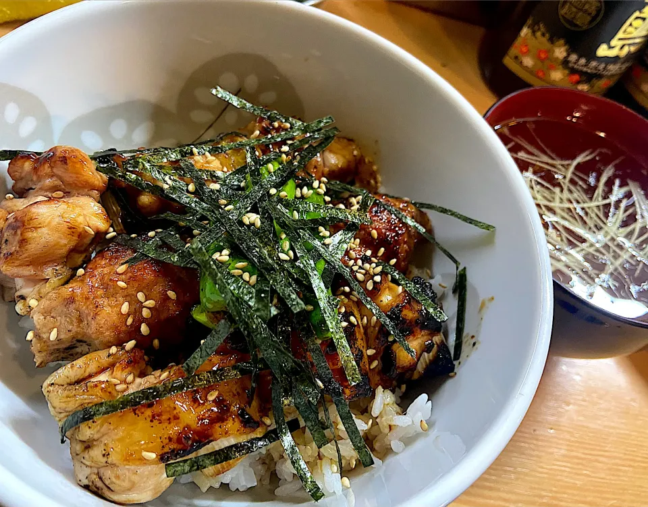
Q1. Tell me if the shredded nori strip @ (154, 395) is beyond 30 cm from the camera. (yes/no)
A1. No

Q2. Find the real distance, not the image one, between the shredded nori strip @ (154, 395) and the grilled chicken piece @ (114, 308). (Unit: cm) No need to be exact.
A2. 3

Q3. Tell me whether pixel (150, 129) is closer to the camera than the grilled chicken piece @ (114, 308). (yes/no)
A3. No

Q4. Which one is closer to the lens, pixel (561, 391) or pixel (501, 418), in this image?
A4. pixel (501, 418)

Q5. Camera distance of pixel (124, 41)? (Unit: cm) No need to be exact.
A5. 23

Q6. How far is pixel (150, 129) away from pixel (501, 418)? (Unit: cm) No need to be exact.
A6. 17

